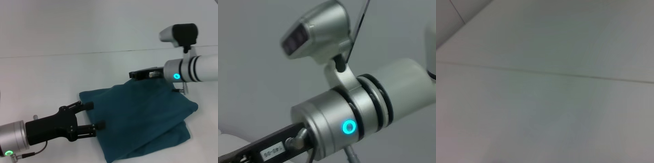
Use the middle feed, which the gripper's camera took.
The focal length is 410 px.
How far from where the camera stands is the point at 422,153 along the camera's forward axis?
762mm

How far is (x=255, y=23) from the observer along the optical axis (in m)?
0.842

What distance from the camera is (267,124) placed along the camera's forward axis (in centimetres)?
84.2

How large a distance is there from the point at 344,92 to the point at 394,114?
0.187ft

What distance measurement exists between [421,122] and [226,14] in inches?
17.66

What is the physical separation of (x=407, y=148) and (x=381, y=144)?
4.7cm

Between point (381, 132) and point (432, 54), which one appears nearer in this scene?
point (432, 54)

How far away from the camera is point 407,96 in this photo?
0.439 meters

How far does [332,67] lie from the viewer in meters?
0.441

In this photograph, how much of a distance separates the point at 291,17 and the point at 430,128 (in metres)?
0.336

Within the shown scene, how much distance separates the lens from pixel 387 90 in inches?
17.11

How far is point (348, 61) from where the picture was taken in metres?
0.789

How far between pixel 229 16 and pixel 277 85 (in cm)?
18.2

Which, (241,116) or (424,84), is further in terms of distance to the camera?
(241,116)

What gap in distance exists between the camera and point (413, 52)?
0.756 metres

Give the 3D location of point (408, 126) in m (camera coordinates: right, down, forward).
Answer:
(0.147, 0.082, 0.766)

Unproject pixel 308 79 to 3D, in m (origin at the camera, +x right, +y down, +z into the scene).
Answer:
(-0.036, -0.004, 0.813)

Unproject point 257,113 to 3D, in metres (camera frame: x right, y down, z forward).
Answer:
(-0.143, 0.068, 0.847)

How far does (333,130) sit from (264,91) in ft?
1.476

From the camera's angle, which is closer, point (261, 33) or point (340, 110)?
point (340, 110)

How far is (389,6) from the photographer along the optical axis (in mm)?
765
